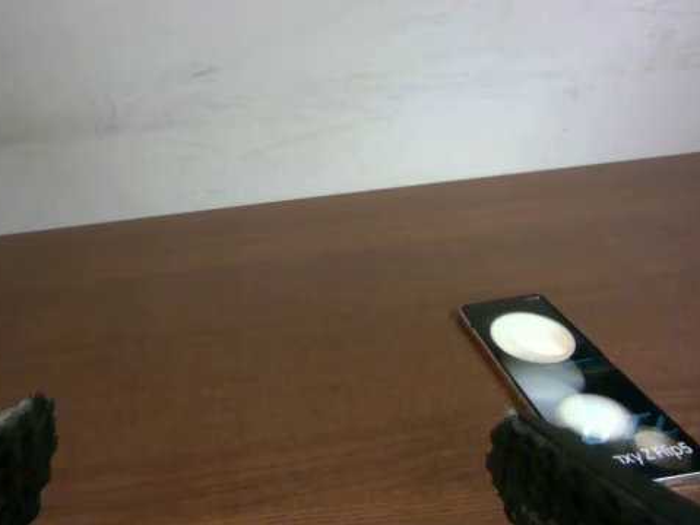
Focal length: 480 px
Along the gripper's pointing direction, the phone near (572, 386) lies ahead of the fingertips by 16.7 centimetres.
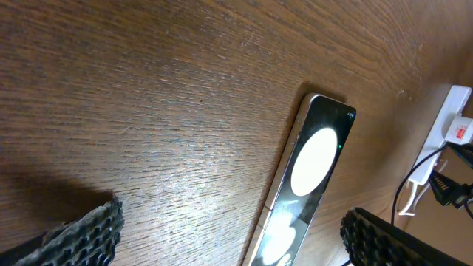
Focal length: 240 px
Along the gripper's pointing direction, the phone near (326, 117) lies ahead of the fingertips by 8.3 centimetres.
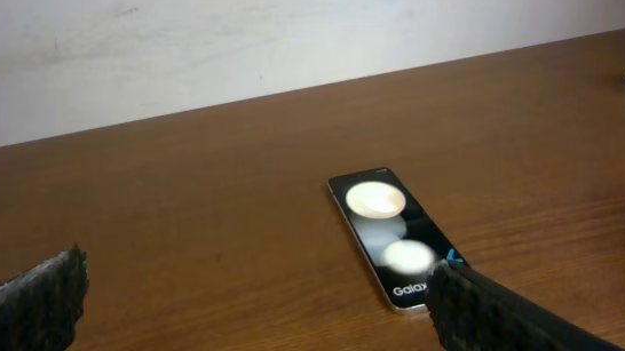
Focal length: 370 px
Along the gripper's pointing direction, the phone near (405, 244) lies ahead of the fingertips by 17.2 centimetres.
